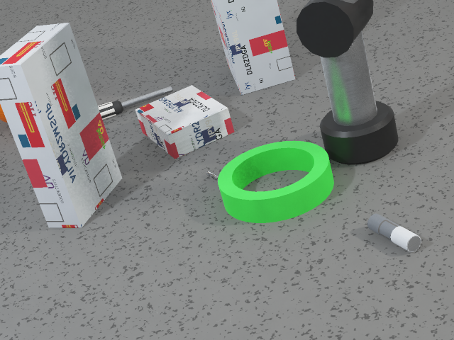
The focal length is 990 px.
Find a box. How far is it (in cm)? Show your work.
Position in the image: (57, 125)
Endpoints: (25, 35), (88, 219)
Size in the image = √((88 − 25)² + (219 − 35)²) = 194 px
Actual size ≈ 18.1 cm
Distance from the camera = focal length × actual size / size in the image = 990 × 18.1 / 194 = 92.4 cm
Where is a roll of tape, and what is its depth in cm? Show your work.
Position in the image: (282, 198)
Endpoints: (221, 195), (331, 168)
Size in the image = √((331 − 221)² + (195 − 168)²) = 113 px
Actual size ≈ 10.0 cm
Distance from the camera = focal length × actual size / size in the image = 990 × 10.0 / 113 = 87.6 cm
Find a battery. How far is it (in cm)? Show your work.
Position in the image: (394, 232)
Endpoints: (390, 240), (398, 224)
Size in the image = √((398 − 390)² + (240 − 224)²) = 18 px
Actual size ≈ 1.4 cm
Distance from the camera = focal length × actual size / size in the image = 990 × 1.4 / 18 = 77.0 cm
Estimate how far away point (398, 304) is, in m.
0.72
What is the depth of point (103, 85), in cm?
123.7
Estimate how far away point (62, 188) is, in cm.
91.2
